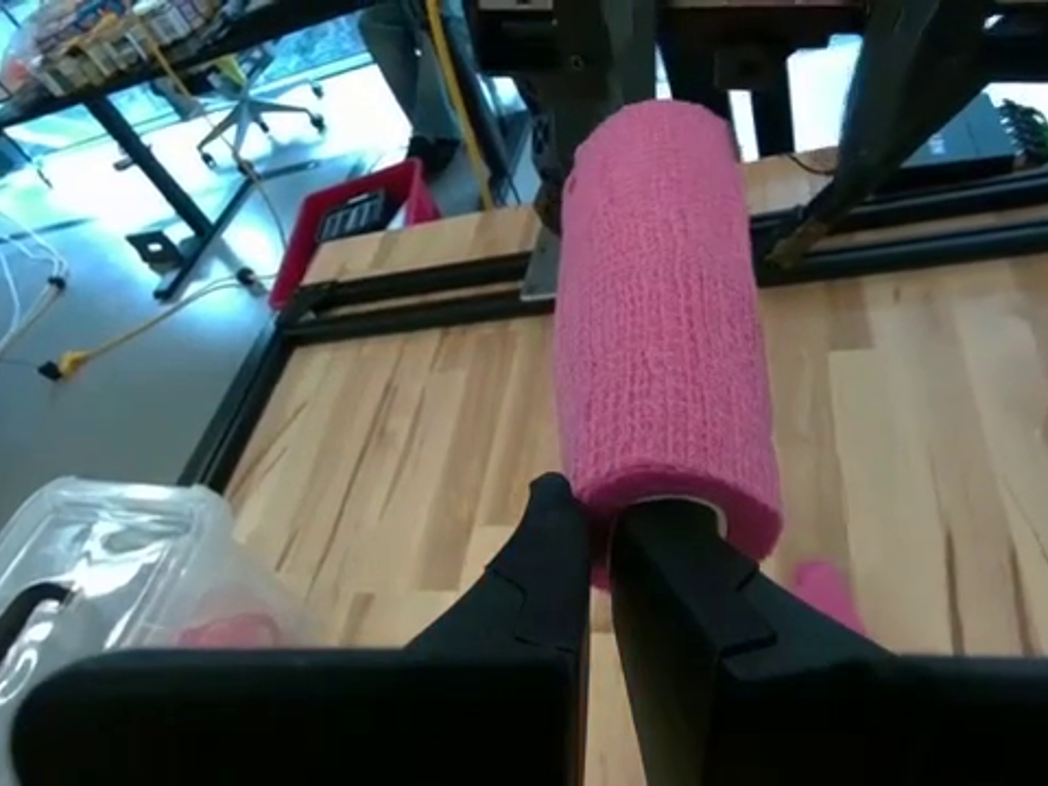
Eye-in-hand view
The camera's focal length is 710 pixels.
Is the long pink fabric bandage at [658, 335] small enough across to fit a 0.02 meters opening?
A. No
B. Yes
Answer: A
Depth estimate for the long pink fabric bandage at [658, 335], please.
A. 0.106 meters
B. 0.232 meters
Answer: A
